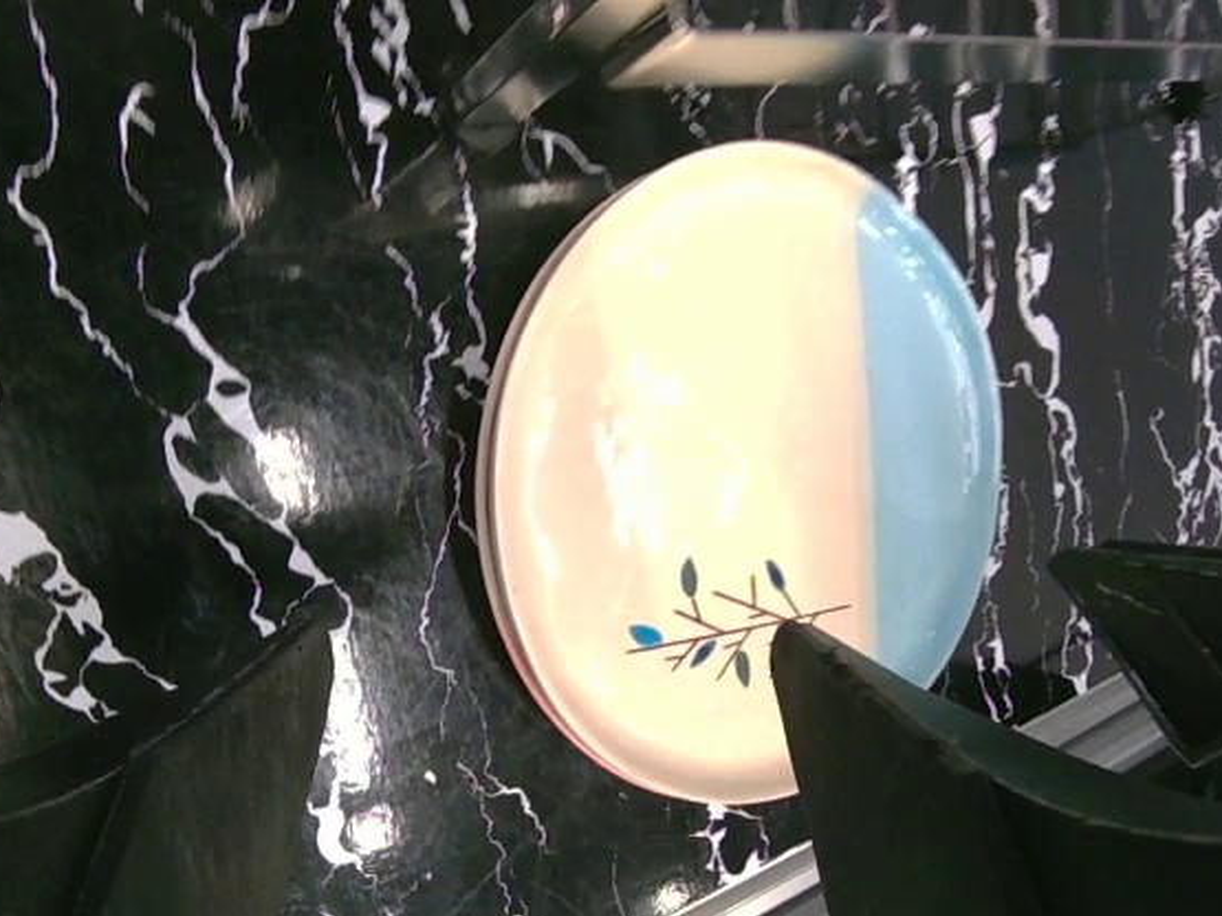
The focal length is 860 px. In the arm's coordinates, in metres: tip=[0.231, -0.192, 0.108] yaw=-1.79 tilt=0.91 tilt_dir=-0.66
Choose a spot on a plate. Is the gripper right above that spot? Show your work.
Plate: at (743, 441)
Where the gripper would land: (381, 581)
Gap right in the image ≈ 0.112 m
Gap up in the image ≈ 0.041 m
Image right, in the arm's axes = (cos(yaw), sin(yaw)) = (cos(-1.79), sin(-1.79)) = (-0.217, -0.976)
Image up, in the arm's axes = (-sin(yaw), cos(yaw)) = (0.976, -0.217)
Move = gap right · image right + gap up · image up = 0.112 · (-0.217, -0.976) + 0.041 · (0.976, -0.217) = (0.016, -0.118) m
Target = tip + move = (0.231, -0.192) + (0.016, -0.118) = (0.247, -0.310) m
Distance to move = √(0.016² + (-0.118)²) = 0.119 m
Lined up (within 0.02 m)? 0.119 ≥ 0.02, so no
